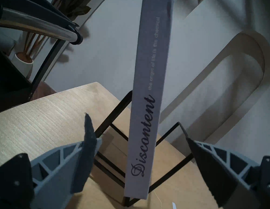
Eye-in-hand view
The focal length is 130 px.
I'd like the distance from the camera to the book at 150,90. Report lengths in meters. Format: JSON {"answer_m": 0.123}
What's the distance to the rack at 118,110 from the camera position, in meters? Format: JSON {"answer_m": 0.163}
Distance, the table at 30,120 to the rack at 118,110, in meters? Format: JSON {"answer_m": 0.143}
Check whether the spot at 162,35 lies at a greater depth than the table at 30,120. Format: JSON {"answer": false}
Which has more distance from the camera: the spot at 83,2 or the spot at 45,2? Format: JSON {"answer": "spot at 83,2"}
What's the z-distance of the spot at 193,11 from the camera, in meters? Format: JSON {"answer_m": 1.123}
Nearer to camera: the spot at 221,65, or the spot at 143,77? Format: JSON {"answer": "spot at 143,77"}
